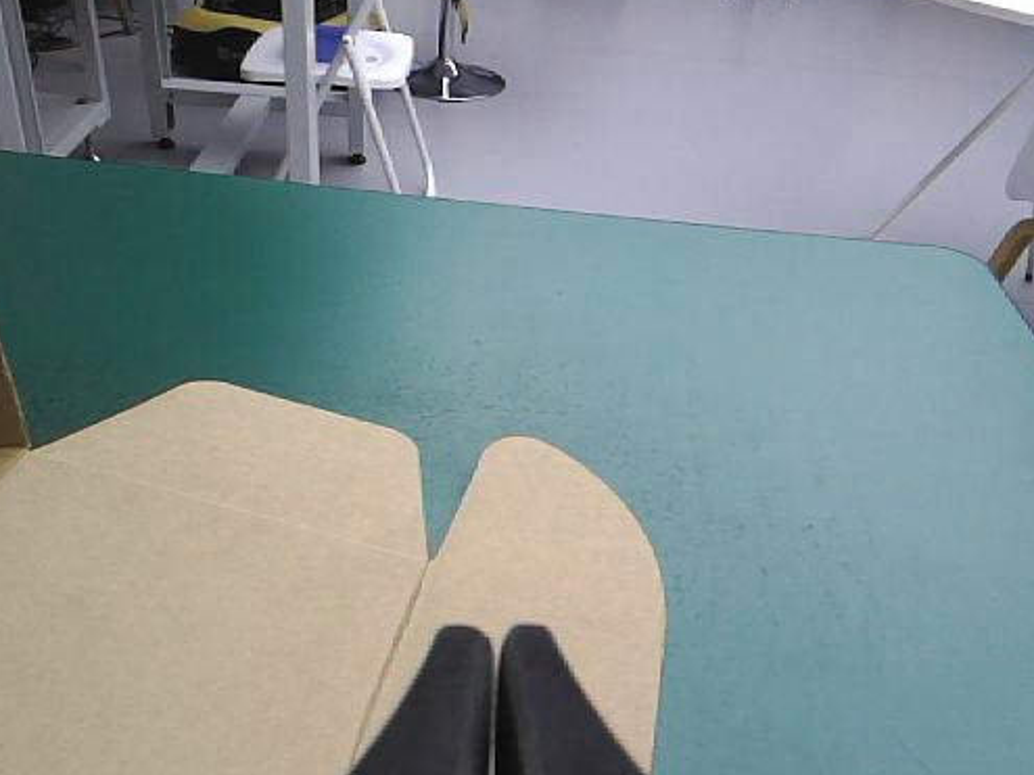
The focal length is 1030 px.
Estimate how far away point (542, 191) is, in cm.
264.9
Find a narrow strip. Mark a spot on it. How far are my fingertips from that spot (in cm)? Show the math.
Where the fingertips would meet: pixel (493, 698), depth ~ 12.2 cm
Narrow strip: pixel (548, 542), depth ~ 45.4 cm
Forward = object depth - fingertip depth = 45.4 - 12.2 = 33.2 cm
Right of the fingertips ~ 2.8 cm
Down from the fingertips ~ 1.8 cm
Straight-line distance = sqrt(forward**2 + right**2 + down**2) = sqrt(33.2**2 + 2.8**2 + 1.8**2) = 33.4 cm
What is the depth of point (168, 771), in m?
0.340
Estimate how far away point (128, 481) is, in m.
0.465
